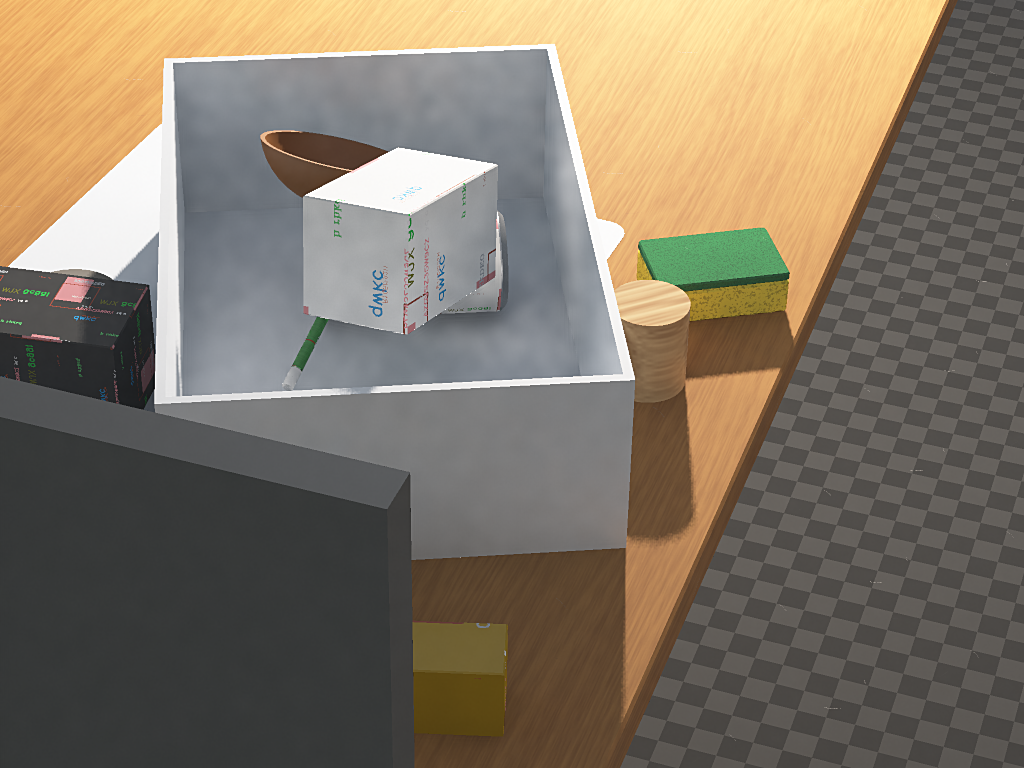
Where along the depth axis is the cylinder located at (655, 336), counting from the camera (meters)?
1.47 meters.
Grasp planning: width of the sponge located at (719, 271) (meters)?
0.08 meters.
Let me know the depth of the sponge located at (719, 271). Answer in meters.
1.56 meters.
